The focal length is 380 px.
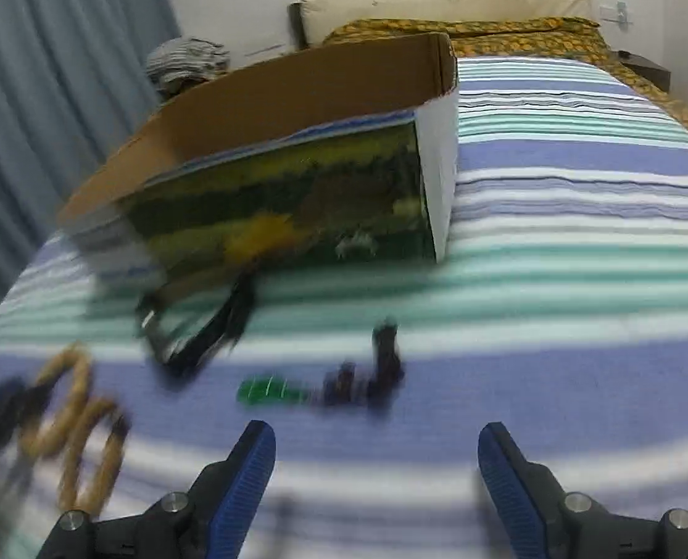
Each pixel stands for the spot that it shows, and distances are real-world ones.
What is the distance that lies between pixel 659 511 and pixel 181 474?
19.9 centimetres

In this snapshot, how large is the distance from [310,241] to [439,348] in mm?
88

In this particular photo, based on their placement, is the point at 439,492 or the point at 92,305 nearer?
the point at 439,492

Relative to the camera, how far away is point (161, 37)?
6.193 ft

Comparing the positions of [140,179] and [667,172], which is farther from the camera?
[140,179]

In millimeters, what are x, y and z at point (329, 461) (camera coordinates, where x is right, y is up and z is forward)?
(-6, -70, 135)

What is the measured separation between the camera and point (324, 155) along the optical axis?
16.1 cm

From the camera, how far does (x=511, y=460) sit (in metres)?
0.08

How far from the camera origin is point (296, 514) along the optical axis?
0.12 m

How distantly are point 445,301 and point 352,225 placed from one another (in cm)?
5.8

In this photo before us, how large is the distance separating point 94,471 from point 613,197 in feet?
1.16

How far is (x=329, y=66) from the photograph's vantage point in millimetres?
300

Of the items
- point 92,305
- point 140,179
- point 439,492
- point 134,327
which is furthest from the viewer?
point 140,179

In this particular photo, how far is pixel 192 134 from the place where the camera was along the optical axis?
14.40 inches

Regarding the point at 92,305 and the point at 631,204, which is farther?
the point at 92,305

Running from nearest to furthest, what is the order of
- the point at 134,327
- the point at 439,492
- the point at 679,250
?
the point at 439,492, the point at 679,250, the point at 134,327

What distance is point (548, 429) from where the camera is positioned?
0.12 m

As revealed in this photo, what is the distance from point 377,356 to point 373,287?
0.151 feet

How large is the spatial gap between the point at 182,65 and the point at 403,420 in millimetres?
2334

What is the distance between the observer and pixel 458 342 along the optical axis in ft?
0.52

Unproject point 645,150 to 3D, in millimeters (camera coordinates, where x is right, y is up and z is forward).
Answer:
(248, 120, 231)

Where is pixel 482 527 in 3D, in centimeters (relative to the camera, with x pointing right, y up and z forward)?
(4.5, -8.2, 10.1)

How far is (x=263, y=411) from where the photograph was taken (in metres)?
0.16
